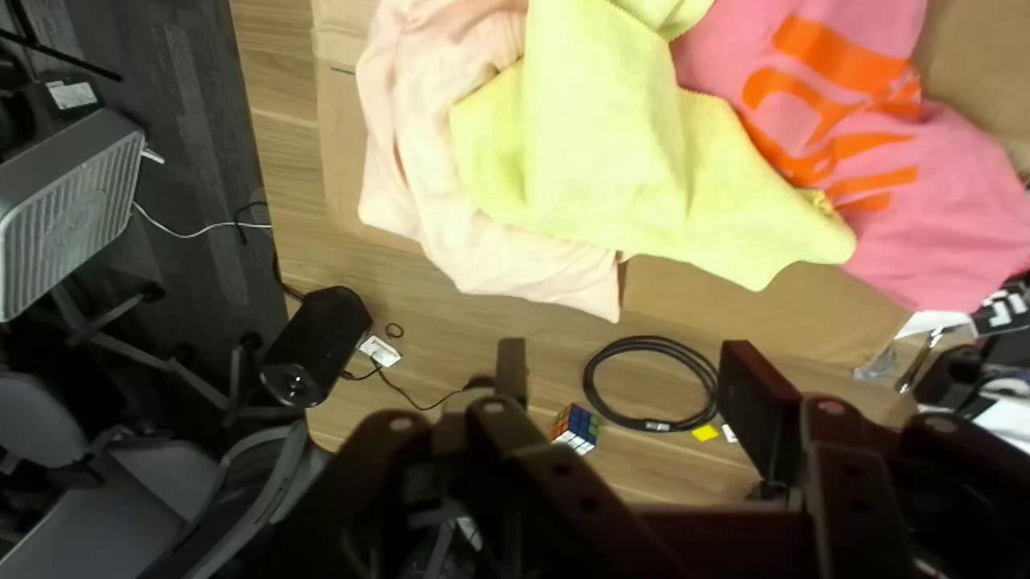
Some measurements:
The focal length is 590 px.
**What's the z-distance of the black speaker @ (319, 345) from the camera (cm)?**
Roughly 88.8 cm.

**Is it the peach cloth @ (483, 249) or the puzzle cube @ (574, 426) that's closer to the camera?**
The peach cloth.

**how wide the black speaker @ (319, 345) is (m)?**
Roughly 0.111 m.

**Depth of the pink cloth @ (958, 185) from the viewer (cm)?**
Roughly 34.5 cm.

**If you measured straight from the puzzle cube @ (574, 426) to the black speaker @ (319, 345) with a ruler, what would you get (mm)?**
Roughly 432 mm.

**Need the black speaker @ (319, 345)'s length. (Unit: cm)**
Roughly 20.2 cm.

